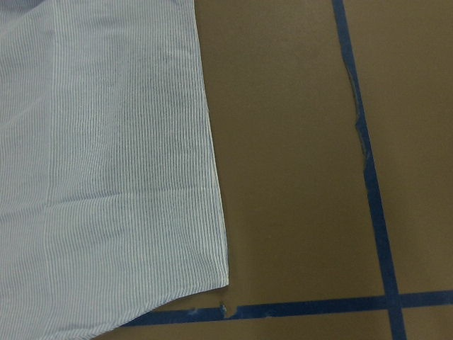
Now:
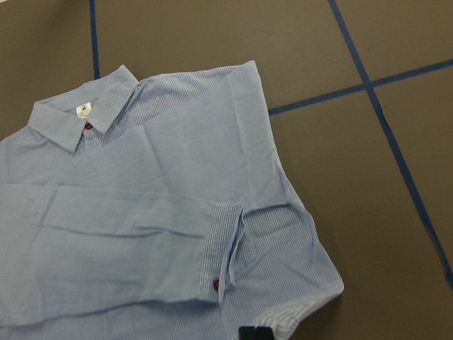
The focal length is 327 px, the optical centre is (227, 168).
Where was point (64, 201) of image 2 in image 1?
out of view
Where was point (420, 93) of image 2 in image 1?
out of view
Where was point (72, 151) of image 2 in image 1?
out of view
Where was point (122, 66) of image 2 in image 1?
out of view
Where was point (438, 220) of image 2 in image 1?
[364, 59]
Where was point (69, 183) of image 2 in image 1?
out of view
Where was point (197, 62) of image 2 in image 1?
out of view
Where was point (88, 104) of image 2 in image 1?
out of view
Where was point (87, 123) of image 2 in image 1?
out of view
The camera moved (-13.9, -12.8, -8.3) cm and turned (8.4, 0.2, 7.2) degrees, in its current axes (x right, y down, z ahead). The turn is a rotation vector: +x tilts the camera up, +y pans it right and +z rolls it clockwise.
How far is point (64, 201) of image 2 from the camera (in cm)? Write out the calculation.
Same point in image 1: out of view, so can't triangulate
Estimated depth: about 46.4 cm
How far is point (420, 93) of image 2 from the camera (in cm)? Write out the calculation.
Same point in image 1: out of view, so can't triangulate
Estimated depth: about 43.9 cm
